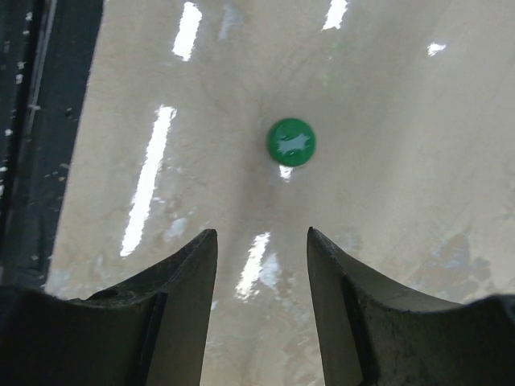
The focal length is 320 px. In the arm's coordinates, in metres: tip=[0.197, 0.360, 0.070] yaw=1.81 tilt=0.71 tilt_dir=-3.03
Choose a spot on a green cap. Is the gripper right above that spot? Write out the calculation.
Green cap: pixel (290, 140)
Spot straight below the gripper: (252, 209)
Gap right in the image ≈ 0.022 m
Gap up in the image ≈ 0.044 m
Image right, in the arm's axes = (cos(yaw), sin(yaw)) = (cos(1.81), sin(1.81)) = (-0.237, 0.972)
Image up, in the arm's axes = (-sin(yaw), cos(yaw)) = (-0.972, -0.237)
Move = gap right * image right + gap up * image up = 0.022 * (-0.237, 0.972) + 0.044 * (-0.972, -0.237) = (-0.048, 0.011) m
Target = tip + move = (0.197, 0.360) + (-0.048, 0.011) = (0.149, 0.371) m
Distance to move = sqrt((-0.048)^2 + 0.011^2) = 0.049 m
Lined up (within 0.02 m)? 0.049 >= 0.02, so no
